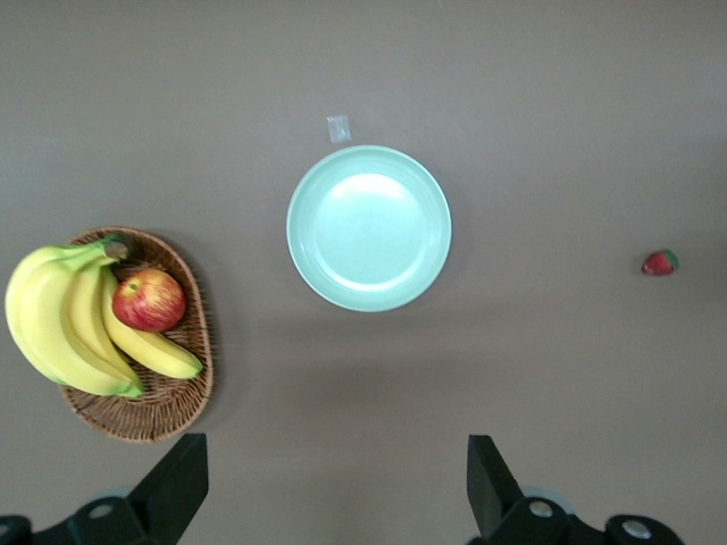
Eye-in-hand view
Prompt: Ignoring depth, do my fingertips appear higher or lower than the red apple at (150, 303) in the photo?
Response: The fingertips are lower in the photo.

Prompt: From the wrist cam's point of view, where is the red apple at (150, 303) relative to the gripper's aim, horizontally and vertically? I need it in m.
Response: The offset is 0.243 m left and 0.001 m up.

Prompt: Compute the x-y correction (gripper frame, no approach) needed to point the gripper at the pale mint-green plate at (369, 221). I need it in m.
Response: Go 0.013 m right and 0.097 m up.

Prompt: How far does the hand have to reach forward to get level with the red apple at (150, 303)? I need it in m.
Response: About 0.348 m along the axis.

